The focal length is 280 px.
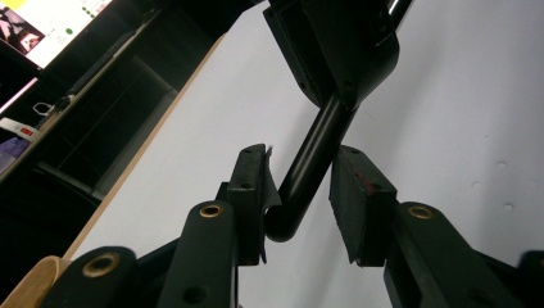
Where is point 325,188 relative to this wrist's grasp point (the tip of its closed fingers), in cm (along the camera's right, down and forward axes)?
(2.6, 1.5, 7.5)

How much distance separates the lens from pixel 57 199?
4.789 ft

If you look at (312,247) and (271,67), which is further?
(271,67)

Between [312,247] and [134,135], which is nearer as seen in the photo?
[312,247]

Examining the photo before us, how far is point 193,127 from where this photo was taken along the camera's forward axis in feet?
1.252

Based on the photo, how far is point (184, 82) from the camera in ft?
6.138

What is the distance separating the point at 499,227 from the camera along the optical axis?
0.396 feet

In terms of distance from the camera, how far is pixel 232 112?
337 millimetres

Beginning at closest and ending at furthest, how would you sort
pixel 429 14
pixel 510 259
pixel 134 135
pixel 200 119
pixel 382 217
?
pixel 382 217 → pixel 510 259 → pixel 429 14 → pixel 200 119 → pixel 134 135

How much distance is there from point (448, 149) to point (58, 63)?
181.4 cm

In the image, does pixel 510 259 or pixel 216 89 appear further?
pixel 216 89

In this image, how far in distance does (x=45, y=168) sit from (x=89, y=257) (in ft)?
5.419

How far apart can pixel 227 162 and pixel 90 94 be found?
1.062 meters

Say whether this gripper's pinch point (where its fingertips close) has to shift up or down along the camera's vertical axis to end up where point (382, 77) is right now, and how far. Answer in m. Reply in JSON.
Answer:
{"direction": "up", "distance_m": 0.033}

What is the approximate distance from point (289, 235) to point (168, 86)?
1.851m

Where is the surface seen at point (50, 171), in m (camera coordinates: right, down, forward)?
(-1.075, 0.081, 1.337)

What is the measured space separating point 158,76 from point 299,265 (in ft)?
5.840

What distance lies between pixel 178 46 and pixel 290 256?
6.799 ft

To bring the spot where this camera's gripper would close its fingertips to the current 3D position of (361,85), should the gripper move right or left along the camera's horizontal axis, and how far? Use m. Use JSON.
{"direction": "right", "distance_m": 0.018}

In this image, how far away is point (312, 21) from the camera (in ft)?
0.259

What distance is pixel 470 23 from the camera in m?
0.200

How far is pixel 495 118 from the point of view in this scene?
150 mm

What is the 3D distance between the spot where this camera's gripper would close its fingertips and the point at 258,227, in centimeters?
4.3

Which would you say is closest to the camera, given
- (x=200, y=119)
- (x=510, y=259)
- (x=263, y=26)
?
(x=510, y=259)

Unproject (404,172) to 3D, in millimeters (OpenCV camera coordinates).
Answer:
(77, 10, 161)

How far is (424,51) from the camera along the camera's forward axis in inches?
8.25

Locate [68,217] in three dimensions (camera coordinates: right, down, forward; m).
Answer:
(-1.102, 0.340, 1.492)
